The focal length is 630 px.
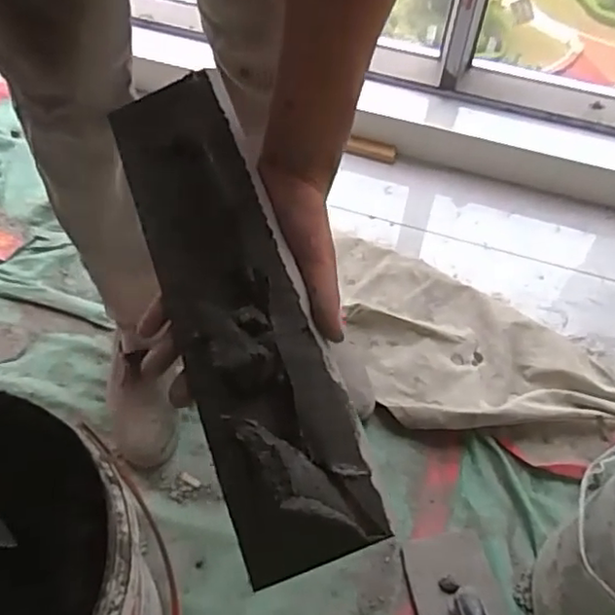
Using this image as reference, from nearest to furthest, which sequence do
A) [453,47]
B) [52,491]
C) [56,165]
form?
[52,491] < [56,165] < [453,47]

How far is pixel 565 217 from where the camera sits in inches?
49.88

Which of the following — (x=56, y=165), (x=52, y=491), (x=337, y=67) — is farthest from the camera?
(x=56, y=165)

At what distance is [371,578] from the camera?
2.725ft

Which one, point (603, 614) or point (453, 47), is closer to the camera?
point (603, 614)

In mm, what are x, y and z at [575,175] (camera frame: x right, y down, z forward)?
(552, -271, 1295)

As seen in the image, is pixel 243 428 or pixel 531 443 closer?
pixel 243 428

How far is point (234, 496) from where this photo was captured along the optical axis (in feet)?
1.34

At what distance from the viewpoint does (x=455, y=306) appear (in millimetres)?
1084

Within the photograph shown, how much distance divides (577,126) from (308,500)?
115.7 cm

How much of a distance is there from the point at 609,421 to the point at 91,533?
29.95 inches

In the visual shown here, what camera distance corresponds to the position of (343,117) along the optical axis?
487 mm

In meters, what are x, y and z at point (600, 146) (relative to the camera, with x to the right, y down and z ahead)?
(0.613, -0.337, 1.315)

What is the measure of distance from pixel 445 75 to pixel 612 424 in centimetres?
76.3

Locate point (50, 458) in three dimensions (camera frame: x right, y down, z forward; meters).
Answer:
(-0.222, 0.131, 0.544)

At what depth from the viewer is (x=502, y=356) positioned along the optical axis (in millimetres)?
1019

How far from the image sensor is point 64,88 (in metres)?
0.62

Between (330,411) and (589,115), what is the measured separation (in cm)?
115.3

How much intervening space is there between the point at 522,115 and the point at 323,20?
2.930 ft

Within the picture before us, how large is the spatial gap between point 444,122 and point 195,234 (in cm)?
108.8

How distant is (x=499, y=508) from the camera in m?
0.89

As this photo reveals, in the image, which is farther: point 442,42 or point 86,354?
point 442,42

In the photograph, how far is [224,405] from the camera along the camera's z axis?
1.394 feet
